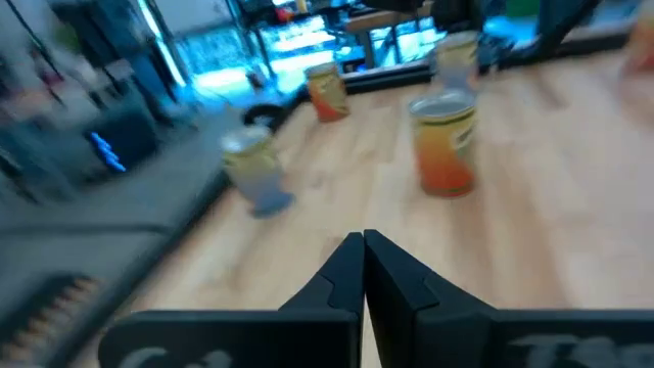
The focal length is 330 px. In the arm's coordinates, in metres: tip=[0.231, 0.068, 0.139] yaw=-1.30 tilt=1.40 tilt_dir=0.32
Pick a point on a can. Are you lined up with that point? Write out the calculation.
Can: pixel (444, 111)
Spot straight below the gripper: below the image
Gap right in the image ~ 0.089 m
Gap up in the image ~ 0.226 m
Image right, in the arm's axes = (cos(yaw), sin(yaw)) = (cos(-1.30), sin(-1.30)) = (0.267, -0.964)
Image up, in the arm's axes = (-sin(yaw), cos(yaw)) = (0.964, 0.267)
Move = gap right * image right + gap up * image up = 0.089 * (0.267, -0.964) + 0.226 * (0.964, 0.267) = (0.242, -0.025) m
Goal = tip + move = (0.231, 0.068) + (0.242, -0.025) = (0.473, 0.043) m
Distance to move = sqrt(0.242**2 + (-0.025)**2) = 0.243 m
Lined up (within 0.02 m)? 0.243 >= 0.02, so no
